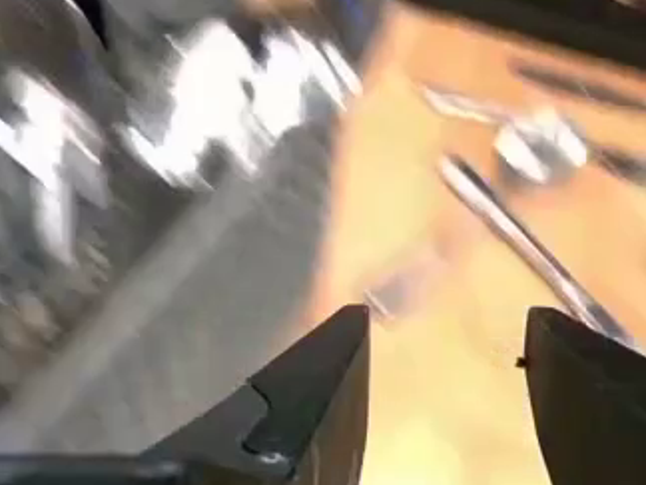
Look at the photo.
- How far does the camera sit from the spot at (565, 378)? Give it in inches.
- ~3.3 inches
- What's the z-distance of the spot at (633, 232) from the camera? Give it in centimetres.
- ~34.9 centimetres
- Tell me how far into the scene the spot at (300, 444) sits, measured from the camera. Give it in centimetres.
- ~6.5 centimetres
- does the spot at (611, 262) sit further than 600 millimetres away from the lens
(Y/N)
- N
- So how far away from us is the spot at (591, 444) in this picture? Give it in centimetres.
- ~7.6 centimetres
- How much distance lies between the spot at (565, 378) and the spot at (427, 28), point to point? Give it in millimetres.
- ~423 millimetres
